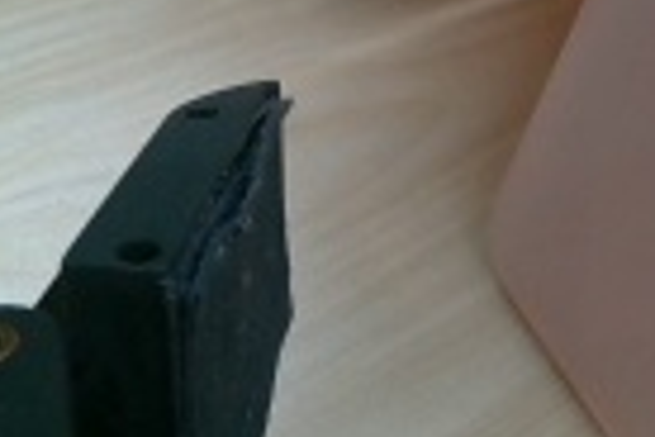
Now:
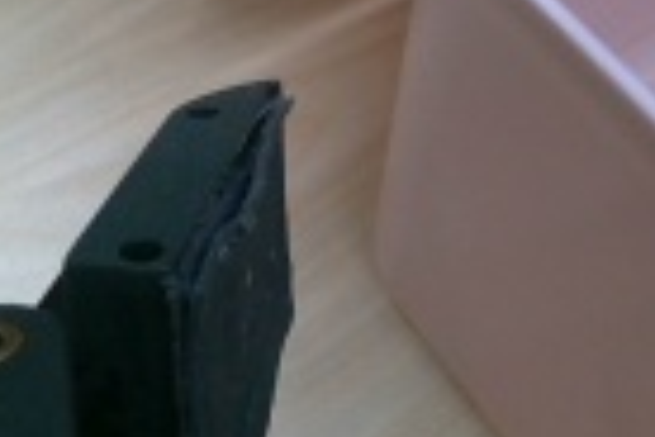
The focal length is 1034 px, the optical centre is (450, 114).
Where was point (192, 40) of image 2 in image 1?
[316, 15]
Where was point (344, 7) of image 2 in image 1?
[461, 0]
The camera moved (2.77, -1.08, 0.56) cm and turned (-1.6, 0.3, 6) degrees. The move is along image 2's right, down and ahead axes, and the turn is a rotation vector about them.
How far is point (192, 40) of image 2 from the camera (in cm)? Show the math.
Same point in image 1: (316, 15)
Lens distortion: small
With the camera's turn undone = (316, 15) rotated by (1.6, -0.3, -6) degrees = (299, 1)
Disparity in x = 299 - 192 = 107 px
Pixels from centre = 299 - 450 = -151 px
Depth = (focal length × move right - pixels from centre × move ahead) / disparity = (1034 × 2.77 - (-151) × 0.56) / 107 = (2864.18 - (-84.56)) / 107 = 2948.74 / 107 = 27.6 cm
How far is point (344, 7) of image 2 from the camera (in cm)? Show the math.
Same point in image 1: (461, 0)
Lens distortion: small
With the camera's turn undone = (461, 0) rotated by (1.6, -0.3, -6) degrees = (442, -30)
Disparity in x = 442 - 344 = 98 px
Pixels from centre = 442 - 450 = -8 px
Depth = (focal length × move right - pixels from centre × move ahead) / disparity = (1034 × 2.77 - (-8) × 0.56) / 98 = (2864.18 - (-4.48)) / 98 = 2868.66 / 98 = 29.3 cm
